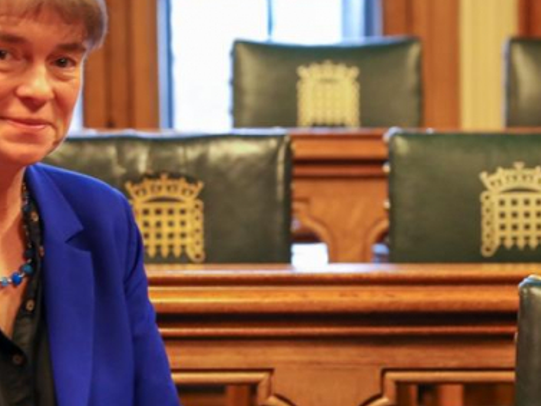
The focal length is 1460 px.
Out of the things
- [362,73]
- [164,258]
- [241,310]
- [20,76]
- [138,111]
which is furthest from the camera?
[138,111]

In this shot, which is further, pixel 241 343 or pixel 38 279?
pixel 241 343

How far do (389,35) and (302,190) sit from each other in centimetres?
204

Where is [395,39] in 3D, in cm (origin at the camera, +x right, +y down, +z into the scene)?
(43, -57, 506)

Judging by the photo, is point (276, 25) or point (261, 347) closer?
point (261, 347)

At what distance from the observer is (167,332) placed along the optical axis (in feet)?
7.25

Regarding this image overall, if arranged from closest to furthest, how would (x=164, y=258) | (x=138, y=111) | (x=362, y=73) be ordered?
(x=164, y=258)
(x=362, y=73)
(x=138, y=111)

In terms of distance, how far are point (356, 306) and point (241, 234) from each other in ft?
3.83

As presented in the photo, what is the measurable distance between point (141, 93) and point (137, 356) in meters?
4.61

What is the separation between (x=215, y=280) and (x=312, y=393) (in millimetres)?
226

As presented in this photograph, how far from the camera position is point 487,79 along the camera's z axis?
613cm

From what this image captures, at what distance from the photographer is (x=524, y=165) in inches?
127

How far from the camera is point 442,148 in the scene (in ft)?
10.7

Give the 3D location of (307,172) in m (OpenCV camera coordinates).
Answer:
(0.11, -0.09, 4.30)

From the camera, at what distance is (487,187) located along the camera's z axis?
3203 millimetres

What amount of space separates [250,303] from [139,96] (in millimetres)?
4200

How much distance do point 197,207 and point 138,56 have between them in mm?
3046

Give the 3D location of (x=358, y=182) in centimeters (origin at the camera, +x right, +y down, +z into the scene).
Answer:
(26, -6, 432)

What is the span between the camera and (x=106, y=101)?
6.29 metres

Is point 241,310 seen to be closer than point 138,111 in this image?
Yes

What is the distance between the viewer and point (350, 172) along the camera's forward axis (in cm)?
430

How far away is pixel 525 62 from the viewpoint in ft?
15.4

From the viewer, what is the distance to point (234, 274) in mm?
2214
